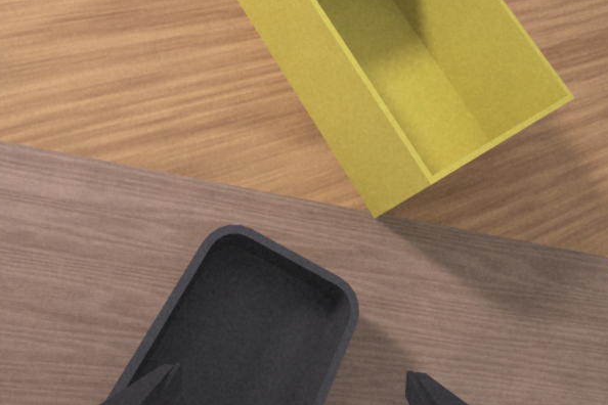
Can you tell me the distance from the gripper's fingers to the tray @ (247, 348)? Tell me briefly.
About 101 millimeters.
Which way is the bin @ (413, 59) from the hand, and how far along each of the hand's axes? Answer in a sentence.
Go 100 millimeters to the right, 173 millimeters up and 208 millimeters forward.
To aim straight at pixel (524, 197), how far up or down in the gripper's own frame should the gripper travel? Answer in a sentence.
Moving 53 millimeters up aligns it.
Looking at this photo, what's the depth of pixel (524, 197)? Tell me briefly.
Close to 320 millimeters.
